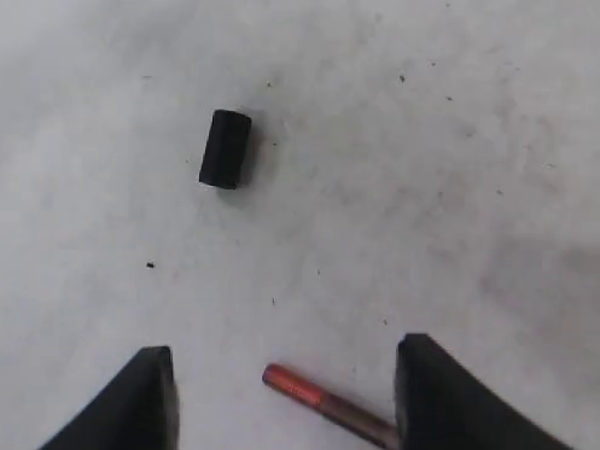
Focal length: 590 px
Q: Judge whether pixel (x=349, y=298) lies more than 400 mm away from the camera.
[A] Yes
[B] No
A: [B]
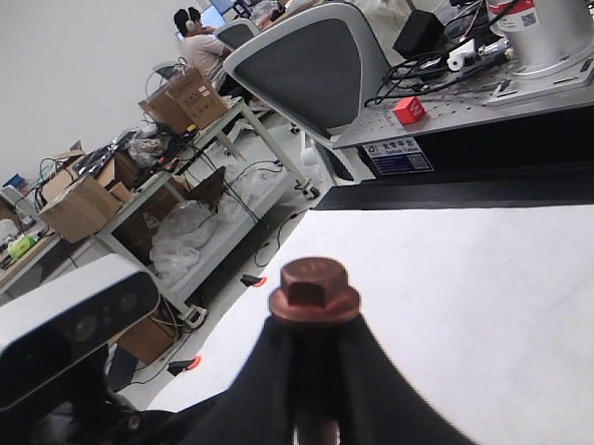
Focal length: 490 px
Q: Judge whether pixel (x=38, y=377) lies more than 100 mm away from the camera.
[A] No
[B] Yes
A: [B]
